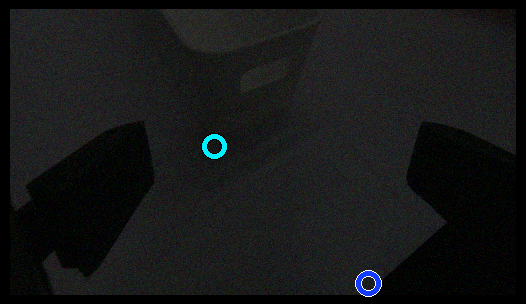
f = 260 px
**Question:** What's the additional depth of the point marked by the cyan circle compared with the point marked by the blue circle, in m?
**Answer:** 0.045 m.

